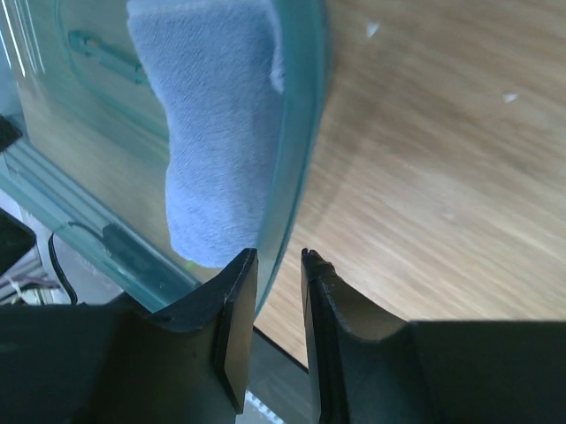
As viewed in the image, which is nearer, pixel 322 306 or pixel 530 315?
pixel 322 306

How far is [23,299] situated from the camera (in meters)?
0.56

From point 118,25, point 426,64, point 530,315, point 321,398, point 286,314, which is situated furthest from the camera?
point 286,314

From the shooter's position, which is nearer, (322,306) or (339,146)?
(322,306)

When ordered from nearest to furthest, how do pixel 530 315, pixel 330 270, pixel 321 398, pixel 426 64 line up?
pixel 321 398 < pixel 330 270 < pixel 426 64 < pixel 530 315

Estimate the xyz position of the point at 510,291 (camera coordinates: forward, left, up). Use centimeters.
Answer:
(17.7, -11.7, -4.1)

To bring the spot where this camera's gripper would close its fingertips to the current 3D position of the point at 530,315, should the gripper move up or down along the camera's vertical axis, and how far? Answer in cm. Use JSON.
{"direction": "down", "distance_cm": 3.6}

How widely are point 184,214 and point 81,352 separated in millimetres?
161

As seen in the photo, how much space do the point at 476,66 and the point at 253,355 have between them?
31.7cm

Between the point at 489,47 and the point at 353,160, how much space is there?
79mm

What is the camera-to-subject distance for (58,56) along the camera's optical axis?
29.7 centimetres

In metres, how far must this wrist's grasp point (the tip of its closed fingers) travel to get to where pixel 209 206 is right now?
0.05

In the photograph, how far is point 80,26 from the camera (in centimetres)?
26.2

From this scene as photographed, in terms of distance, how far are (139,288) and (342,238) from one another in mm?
247

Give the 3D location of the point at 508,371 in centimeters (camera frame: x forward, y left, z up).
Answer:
(3.1, -2.0, -1.4)

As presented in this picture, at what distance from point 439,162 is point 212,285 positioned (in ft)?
0.41

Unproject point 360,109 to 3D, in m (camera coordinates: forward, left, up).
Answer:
(0.175, -0.038, 0.052)

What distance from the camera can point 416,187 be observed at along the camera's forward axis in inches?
7.03

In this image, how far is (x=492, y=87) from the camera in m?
0.14

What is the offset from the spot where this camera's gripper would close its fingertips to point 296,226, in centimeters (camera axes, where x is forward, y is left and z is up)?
(8.9, -1.1, 0.8)

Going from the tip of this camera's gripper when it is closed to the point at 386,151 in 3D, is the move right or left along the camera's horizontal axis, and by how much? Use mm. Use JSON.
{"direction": "right", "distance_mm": 55}

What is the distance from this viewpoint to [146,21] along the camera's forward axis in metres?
0.15

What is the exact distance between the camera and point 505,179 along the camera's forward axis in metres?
0.15

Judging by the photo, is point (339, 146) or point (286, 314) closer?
point (339, 146)

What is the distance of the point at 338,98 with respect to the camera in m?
0.18

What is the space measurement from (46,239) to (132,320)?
0.59 metres

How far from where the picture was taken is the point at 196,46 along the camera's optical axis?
14.6cm
